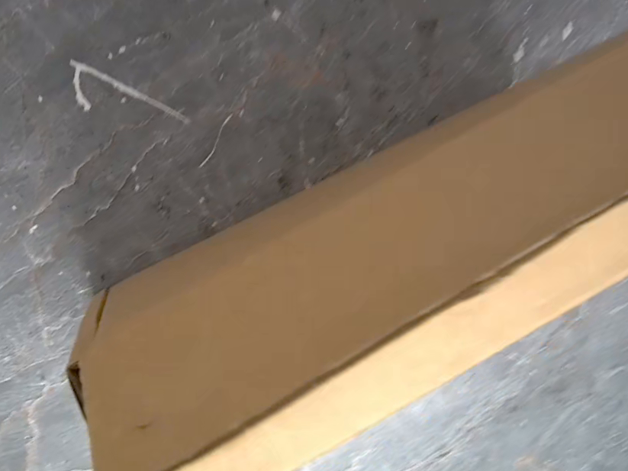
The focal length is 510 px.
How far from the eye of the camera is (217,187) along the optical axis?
290mm

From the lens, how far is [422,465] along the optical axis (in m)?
0.347

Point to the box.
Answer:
(416,269)

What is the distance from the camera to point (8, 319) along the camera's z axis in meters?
0.248

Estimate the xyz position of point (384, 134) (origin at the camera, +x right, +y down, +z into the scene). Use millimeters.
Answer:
(38, -56, 329)

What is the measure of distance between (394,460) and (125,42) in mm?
285

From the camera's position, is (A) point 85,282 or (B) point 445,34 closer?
(A) point 85,282

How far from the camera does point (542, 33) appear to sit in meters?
0.368

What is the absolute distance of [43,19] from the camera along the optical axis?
25.1 cm

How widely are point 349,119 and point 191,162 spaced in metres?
0.098

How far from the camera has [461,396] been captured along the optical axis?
0.356 m

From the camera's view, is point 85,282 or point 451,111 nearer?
point 85,282

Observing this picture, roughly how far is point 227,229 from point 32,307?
0.381 feet

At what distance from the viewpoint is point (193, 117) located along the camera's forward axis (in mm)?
284

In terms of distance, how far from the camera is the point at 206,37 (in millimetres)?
286

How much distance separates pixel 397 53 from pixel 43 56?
0.671ft

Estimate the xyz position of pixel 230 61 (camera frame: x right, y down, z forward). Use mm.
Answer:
(-49, -92, 291)

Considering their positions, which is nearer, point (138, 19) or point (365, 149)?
point (138, 19)
